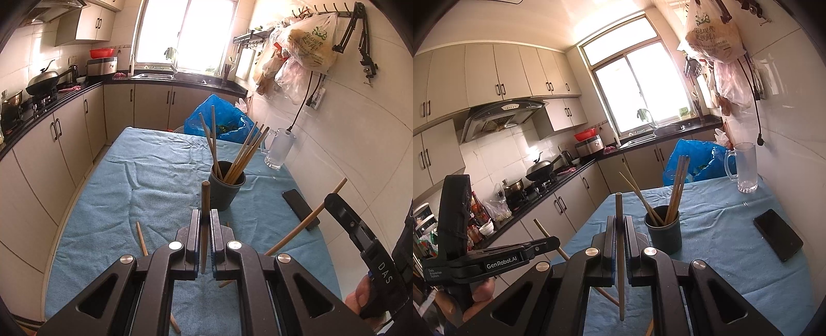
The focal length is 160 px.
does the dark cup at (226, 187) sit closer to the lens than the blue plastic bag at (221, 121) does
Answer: yes
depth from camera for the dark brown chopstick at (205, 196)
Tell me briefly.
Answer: The dark brown chopstick at (205, 196) sits about 11.4 cm away.
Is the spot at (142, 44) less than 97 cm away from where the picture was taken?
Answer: no
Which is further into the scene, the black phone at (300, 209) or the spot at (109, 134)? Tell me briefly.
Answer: Farther: the spot at (109, 134)
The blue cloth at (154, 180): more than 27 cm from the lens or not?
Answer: yes
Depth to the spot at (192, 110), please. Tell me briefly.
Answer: 147.1 cm or so.
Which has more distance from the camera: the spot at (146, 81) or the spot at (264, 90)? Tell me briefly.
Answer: The spot at (146, 81) is further away.
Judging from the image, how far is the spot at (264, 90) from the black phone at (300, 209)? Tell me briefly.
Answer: Approximately 92.4 cm.
